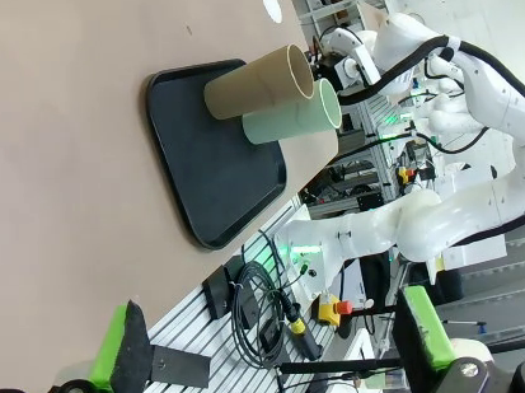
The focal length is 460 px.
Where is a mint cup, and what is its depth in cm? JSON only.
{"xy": [317, 115], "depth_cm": 72.8}
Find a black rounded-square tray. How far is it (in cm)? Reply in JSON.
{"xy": [224, 178], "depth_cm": 72.1}
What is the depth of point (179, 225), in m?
0.608
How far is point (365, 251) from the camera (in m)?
1.102
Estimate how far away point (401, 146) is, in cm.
256.4
